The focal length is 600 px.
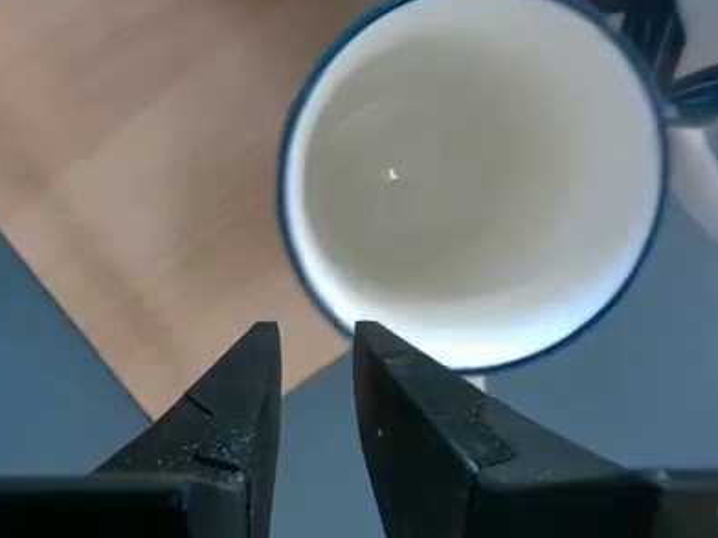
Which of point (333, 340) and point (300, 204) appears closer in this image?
point (300, 204)

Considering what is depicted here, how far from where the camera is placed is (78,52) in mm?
210

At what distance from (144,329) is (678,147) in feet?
0.658

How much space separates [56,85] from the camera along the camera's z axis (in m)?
0.211

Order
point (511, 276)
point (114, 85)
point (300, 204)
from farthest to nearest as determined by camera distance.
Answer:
point (114, 85)
point (511, 276)
point (300, 204)

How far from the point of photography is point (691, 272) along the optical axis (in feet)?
0.988

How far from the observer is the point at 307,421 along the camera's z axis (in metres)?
0.301

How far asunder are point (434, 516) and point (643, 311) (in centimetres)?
26.0

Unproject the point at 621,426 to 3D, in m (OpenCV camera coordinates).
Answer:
(0.126, 0.076, 0.311)

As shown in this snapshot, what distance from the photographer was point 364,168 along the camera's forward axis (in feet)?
0.753

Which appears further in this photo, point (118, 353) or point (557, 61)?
point (118, 353)

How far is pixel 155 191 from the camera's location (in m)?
0.224

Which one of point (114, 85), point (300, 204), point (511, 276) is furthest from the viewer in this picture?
point (114, 85)

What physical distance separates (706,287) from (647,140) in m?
0.198

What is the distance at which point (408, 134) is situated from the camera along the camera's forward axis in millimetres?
230

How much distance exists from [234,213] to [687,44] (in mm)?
152

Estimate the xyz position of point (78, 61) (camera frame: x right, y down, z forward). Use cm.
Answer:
(-10.6, -7.8, 21.1)

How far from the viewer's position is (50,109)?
213 millimetres

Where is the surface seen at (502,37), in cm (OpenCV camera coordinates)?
(3.4, -5.5, 14.7)

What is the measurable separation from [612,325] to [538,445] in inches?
10.00

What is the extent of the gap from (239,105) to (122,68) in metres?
0.046

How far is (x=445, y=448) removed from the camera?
0.071 metres

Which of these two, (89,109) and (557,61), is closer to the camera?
(557,61)
